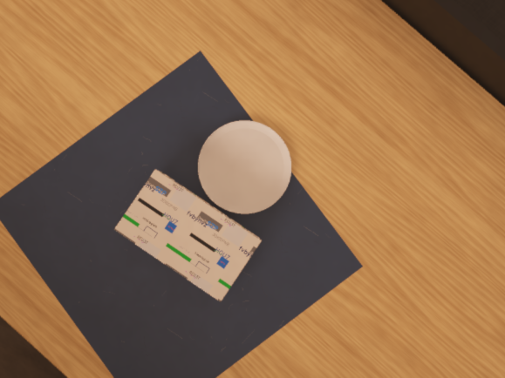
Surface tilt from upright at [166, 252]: 90°
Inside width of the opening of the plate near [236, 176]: 15.2 cm
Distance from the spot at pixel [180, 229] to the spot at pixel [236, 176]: 14.3 cm
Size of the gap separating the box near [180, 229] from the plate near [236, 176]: 0.6 cm
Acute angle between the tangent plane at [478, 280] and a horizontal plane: 0°
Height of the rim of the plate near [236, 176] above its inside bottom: 0.9 cm
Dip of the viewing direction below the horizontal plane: 88°
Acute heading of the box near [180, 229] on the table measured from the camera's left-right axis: 34°
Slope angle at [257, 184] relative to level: 0°
